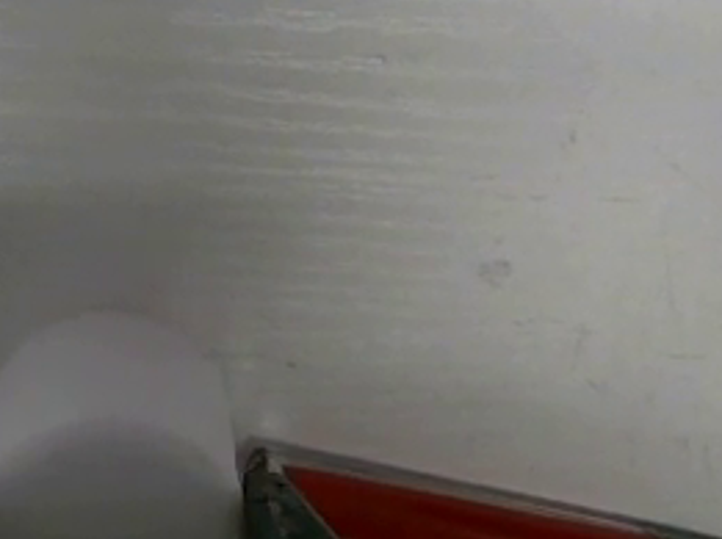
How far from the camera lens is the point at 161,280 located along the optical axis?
0.148 metres

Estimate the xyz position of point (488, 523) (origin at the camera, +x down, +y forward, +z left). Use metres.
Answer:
(0.038, 0.165, -0.019)

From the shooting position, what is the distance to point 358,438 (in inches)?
6.48

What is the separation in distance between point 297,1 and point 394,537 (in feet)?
0.252

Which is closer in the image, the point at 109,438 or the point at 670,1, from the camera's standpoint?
the point at 109,438

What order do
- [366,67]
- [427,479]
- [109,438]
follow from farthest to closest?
[427,479]
[366,67]
[109,438]

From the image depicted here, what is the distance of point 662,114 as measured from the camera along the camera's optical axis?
154 mm

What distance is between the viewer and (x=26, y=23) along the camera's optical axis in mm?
131

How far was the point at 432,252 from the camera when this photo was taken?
0.155m

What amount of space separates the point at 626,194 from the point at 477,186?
0.021 m

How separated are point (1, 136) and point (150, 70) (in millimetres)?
21

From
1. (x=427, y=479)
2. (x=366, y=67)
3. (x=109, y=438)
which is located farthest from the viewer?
(x=427, y=479)

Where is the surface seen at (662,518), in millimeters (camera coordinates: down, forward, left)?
(40, 182, -47)

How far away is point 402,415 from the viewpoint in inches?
6.48

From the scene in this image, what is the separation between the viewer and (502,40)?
14.6cm

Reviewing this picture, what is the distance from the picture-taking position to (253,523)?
0.123 metres

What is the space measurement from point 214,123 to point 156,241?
0.018 metres

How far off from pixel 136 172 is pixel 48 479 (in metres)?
0.043

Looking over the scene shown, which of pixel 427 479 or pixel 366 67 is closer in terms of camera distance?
pixel 366 67

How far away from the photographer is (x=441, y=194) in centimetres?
15.2

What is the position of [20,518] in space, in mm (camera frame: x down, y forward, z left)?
(30, 123, 40)

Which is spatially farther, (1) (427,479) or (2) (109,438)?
(1) (427,479)
